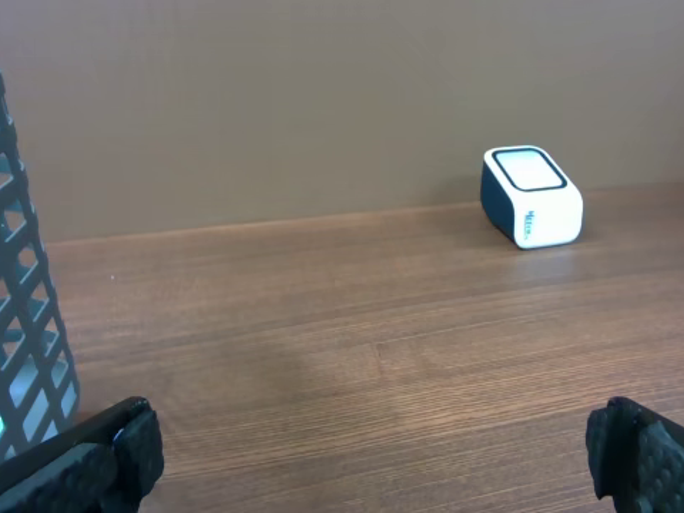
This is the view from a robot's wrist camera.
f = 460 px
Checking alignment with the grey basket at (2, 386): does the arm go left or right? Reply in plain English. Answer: Left, no doubt.
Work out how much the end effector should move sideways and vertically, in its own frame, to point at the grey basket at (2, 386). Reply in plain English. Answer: You'd move 7 inches to the left and 3 inches down.
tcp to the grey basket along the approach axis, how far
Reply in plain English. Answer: 4 inches.
